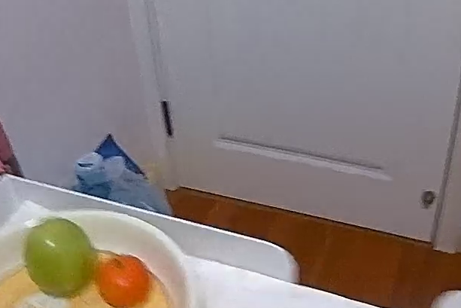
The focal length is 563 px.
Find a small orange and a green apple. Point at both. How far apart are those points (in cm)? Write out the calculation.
Small orange: at (123, 281), depth: about 38.1 cm
Green apple: at (59, 256), depth: about 37.8 cm
Offset in the image plane: about 5.0 cm
Depth offset = 38.1 - 37.8 = 0.3 cm
Total distance = sqrt(offset in the image plane^2 + depth offset^2) = sqrt(5.0^2 + 0.3^2) = 5.0 cm
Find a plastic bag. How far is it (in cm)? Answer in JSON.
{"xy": [117, 179], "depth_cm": 104.6}
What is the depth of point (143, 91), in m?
1.469
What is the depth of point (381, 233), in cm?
153.6
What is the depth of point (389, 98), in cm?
124.3
